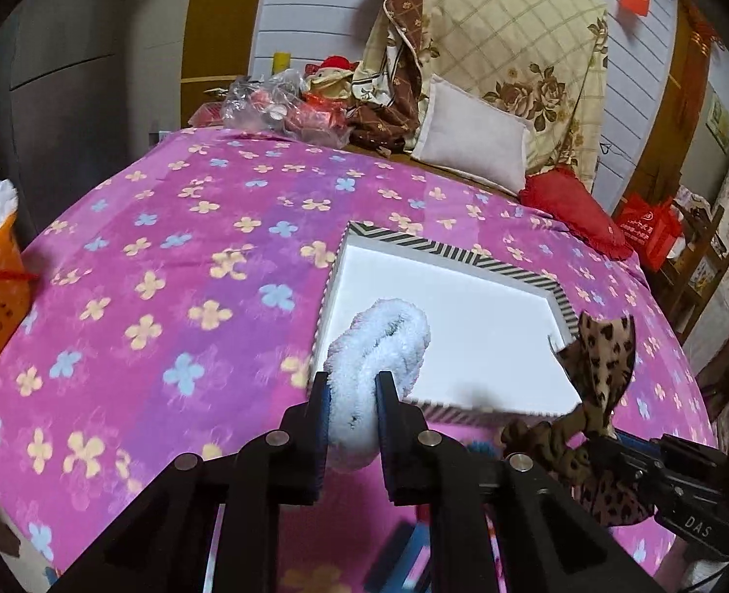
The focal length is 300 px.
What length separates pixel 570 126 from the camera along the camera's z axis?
2.534 feet

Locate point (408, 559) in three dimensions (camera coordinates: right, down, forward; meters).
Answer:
(0.029, 0.162, 0.132)

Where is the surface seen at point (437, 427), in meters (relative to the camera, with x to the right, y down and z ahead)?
(0.062, 0.111, 0.234)

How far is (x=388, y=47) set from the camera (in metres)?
0.70

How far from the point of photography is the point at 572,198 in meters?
0.74

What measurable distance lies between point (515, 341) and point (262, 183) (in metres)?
0.46

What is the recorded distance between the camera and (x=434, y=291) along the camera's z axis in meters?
0.36

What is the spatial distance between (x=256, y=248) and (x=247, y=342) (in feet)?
0.46

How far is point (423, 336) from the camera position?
13.6 centimetres

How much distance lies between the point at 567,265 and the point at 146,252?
2.414 ft

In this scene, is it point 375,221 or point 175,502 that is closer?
point 175,502

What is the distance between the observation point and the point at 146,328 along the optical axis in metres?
0.23

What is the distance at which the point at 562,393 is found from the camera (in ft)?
0.94

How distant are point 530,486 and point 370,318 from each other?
0.314ft

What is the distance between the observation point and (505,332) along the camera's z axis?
0.34m

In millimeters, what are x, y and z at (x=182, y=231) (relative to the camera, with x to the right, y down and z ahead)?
(-244, -89, 346)

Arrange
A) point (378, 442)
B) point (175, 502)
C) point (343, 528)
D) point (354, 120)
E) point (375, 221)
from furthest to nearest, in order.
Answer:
1. point (354, 120)
2. point (375, 221)
3. point (343, 528)
4. point (378, 442)
5. point (175, 502)

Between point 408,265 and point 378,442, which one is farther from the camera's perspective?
point 408,265

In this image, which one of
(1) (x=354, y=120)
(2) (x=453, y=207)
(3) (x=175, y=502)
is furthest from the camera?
(1) (x=354, y=120)

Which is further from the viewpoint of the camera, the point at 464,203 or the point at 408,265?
the point at 464,203

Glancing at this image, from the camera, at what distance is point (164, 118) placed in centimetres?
101.6

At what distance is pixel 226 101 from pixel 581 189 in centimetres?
111.5

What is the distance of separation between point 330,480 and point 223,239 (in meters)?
0.30
